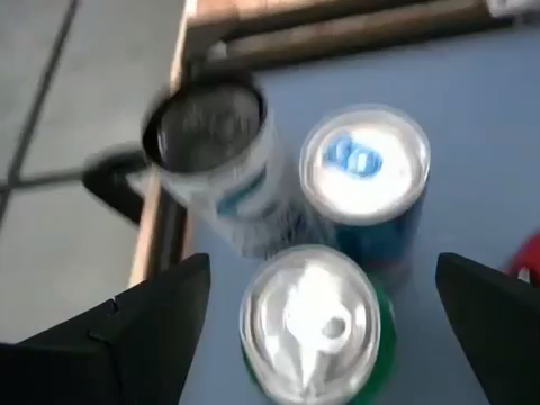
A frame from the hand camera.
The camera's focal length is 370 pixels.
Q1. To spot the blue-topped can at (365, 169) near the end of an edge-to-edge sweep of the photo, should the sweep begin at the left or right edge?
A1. Left.

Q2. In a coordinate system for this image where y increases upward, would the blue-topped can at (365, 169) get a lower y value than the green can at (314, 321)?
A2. No.

